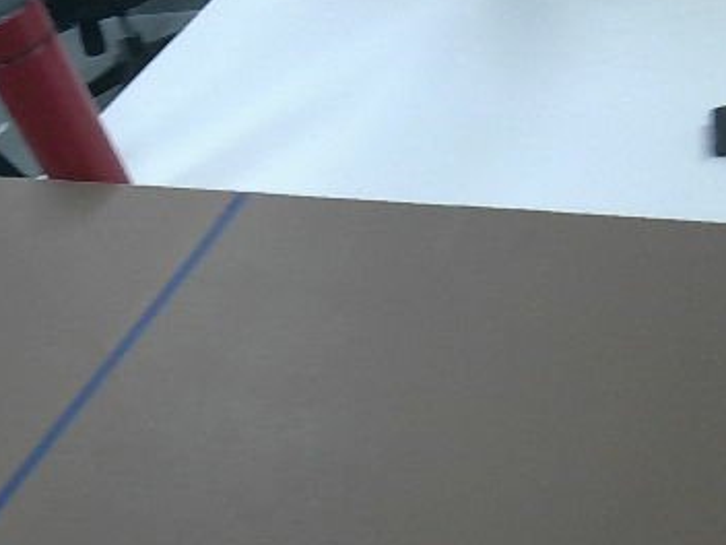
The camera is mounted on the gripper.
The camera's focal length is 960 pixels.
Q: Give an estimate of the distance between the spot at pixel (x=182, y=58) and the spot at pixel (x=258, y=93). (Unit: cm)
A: 14.9 centimetres
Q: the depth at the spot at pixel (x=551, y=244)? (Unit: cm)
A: Looks like 53.8 centimetres.
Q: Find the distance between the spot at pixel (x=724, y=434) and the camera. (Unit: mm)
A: About 421 millimetres from the camera.
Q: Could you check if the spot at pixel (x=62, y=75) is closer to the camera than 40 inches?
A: Yes.
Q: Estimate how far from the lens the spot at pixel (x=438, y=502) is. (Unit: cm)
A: Depth: 42.8 centimetres.
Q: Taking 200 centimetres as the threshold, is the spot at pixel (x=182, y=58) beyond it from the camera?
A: No.
